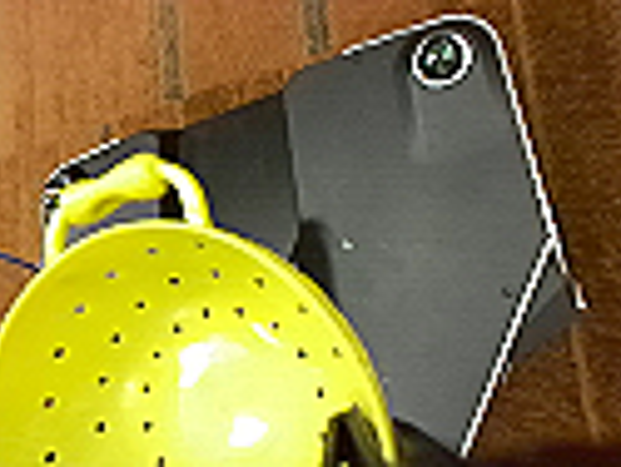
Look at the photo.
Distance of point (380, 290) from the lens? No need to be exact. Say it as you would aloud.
Four hundred thirty-five millimetres

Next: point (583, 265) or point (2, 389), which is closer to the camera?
Point (2, 389)

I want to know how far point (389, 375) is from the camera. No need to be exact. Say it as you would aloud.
Four hundred twenty millimetres

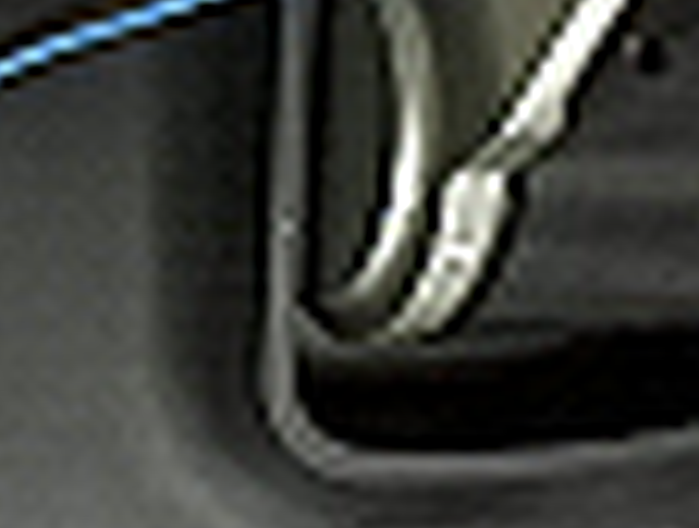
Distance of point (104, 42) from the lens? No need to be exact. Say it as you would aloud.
Three hundred thirty-two millimetres

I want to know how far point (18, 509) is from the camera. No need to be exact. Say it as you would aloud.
Three hundred thirty-five millimetres

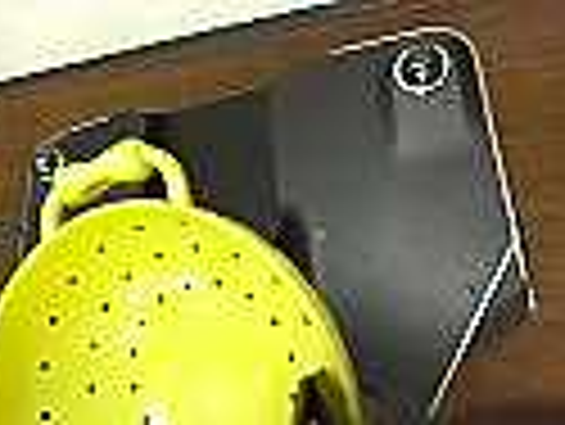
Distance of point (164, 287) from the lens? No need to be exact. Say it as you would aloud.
One hundred fifty-five millimetres

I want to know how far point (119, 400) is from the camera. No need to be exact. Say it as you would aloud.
One hundred fifty millimetres

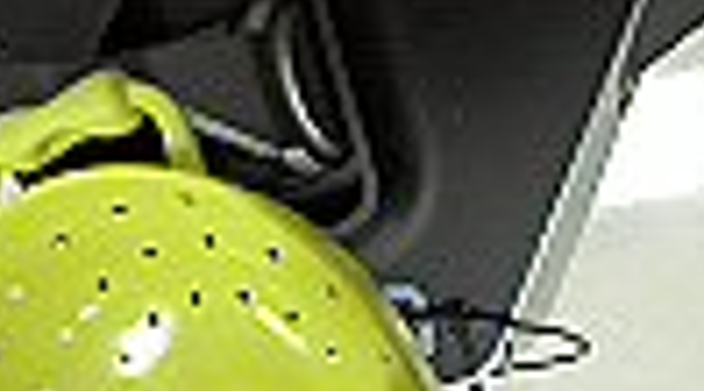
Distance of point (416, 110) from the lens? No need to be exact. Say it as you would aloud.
Four hundred thirteen millimetres

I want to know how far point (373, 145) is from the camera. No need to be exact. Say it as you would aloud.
Four hundred thirteen millimetres

